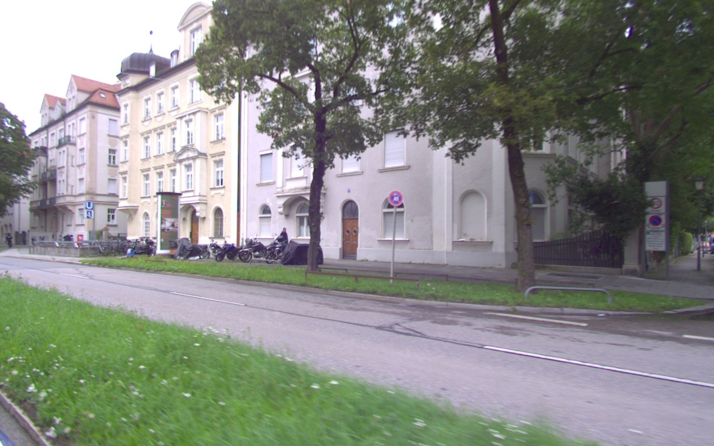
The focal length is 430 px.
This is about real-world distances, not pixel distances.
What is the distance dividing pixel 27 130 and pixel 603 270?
214ft

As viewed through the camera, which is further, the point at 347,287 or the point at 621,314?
the point at 347,287

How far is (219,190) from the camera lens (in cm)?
3242

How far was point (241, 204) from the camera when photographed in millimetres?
30585

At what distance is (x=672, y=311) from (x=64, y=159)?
62054mm

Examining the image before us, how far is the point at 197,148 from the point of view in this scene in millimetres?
33455

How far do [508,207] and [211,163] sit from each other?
2339cm

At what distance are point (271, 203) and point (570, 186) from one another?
60.0 feet

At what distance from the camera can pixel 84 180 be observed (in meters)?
49.9

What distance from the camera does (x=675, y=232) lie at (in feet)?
50.6

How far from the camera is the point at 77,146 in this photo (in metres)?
51.7

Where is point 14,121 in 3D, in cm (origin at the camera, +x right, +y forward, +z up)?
(-4118, 4941, 1186)

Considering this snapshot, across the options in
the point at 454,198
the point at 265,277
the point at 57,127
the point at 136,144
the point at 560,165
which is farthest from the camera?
the point at 57,127

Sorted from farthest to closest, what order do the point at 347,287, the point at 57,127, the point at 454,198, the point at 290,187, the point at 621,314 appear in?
the point at 57,127 > the point at 290,187 > the point at 454,198 > the point at 347,287 > the point at 621,314

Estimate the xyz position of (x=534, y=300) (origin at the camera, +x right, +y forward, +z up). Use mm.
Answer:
(3898, 9679, -1672)

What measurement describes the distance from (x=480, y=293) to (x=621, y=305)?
9.35ft

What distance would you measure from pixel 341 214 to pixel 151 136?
24.8m

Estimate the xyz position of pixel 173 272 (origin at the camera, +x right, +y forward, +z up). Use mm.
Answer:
(-7649, 17396, -1990)

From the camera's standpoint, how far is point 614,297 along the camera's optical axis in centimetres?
1047

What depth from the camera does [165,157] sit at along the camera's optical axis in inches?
1489

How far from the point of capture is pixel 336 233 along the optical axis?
2496cm

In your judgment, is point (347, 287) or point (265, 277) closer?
point (347, 287)
